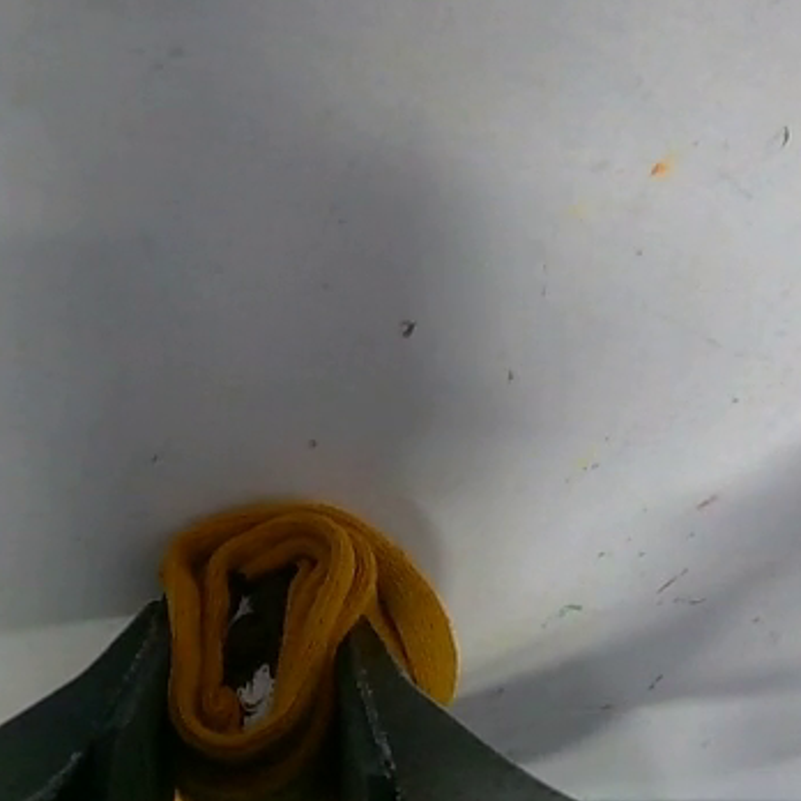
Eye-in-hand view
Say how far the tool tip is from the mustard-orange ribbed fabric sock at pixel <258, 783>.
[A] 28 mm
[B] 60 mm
A
